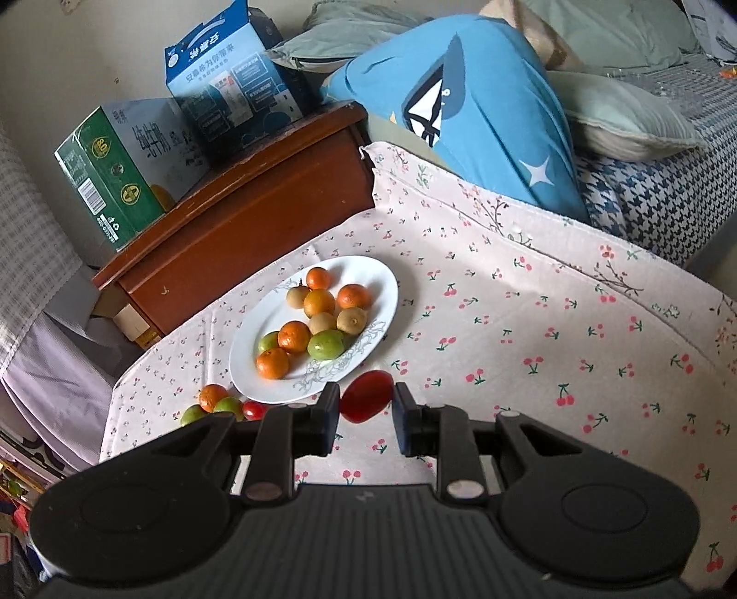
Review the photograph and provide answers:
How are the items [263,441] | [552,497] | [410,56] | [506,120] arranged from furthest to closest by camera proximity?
[410,56], [506,120], [263,441], [552,497]

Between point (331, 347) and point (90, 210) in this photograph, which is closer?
point (331, 347)

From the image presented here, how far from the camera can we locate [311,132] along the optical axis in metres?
0.416

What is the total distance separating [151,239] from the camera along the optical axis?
417mm

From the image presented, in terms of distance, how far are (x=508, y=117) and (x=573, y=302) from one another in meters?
0.146

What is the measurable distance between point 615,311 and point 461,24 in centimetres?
22.9

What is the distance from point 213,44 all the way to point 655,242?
0.777 metres

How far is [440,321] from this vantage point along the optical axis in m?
0.294

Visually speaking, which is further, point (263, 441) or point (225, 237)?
point (225, 237)

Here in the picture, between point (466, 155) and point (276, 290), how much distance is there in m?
0.288

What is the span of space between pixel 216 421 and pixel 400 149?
362mm

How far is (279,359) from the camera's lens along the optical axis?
31.5cm

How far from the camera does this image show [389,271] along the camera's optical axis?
14.07 inches

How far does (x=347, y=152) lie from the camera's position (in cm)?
46.1

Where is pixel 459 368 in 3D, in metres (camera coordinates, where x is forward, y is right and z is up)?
(0.248, 0.072, -0.044)

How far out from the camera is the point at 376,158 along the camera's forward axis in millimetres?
441

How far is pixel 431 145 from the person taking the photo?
27.7 centimetres

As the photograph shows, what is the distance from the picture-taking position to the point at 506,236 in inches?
10.35

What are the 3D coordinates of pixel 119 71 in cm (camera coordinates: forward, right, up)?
(52.5, -60.1, 58.8)

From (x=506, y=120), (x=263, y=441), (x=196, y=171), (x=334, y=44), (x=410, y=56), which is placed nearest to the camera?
(x=263, y=441)

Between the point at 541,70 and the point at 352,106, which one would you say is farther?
the point at 352,106

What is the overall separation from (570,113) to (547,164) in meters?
0.074

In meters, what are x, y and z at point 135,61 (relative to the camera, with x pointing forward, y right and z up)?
(0.527, -0.557, 0.604)
